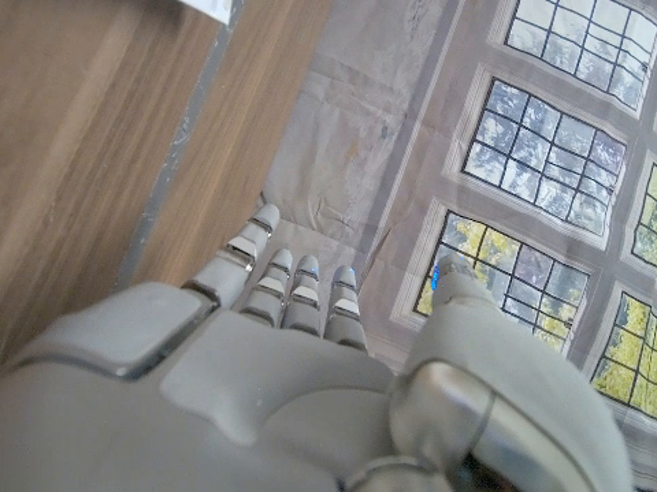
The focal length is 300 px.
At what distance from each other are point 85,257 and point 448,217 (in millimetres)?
466

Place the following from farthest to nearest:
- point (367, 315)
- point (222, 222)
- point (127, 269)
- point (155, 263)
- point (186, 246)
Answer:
point (367, 315) > point (222, 222) > point (186, 246) > point (155, 263) > point (127, 269)

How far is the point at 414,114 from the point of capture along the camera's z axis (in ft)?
1.69

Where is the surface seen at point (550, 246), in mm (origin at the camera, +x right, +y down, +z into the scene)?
(375, 1, 508)

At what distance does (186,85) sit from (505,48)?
1.845ft

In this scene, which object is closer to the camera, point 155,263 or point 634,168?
point 155,263

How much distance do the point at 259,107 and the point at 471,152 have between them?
1.164 ft

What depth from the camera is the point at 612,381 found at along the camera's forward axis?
504 mm

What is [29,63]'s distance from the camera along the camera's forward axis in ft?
0.37

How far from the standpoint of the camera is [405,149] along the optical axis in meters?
0.51

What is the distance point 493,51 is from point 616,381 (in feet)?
1.85

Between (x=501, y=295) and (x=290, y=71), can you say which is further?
(x=501, y=295)

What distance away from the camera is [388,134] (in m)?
0.51

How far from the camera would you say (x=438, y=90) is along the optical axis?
20.48 inches

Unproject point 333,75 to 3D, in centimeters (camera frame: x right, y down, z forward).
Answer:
(0.8, -26.3, 51.8)

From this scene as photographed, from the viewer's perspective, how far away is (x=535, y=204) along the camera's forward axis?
0.51 m

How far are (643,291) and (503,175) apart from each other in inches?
12.72

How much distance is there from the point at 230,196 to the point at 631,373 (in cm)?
70.1

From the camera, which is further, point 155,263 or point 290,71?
point 290,71

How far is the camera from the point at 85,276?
174 mm

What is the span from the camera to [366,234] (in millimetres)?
489

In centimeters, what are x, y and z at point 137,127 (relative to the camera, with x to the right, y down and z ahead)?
(-10.8, -6.2, 17.5)

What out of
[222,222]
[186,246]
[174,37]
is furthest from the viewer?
[222,222]
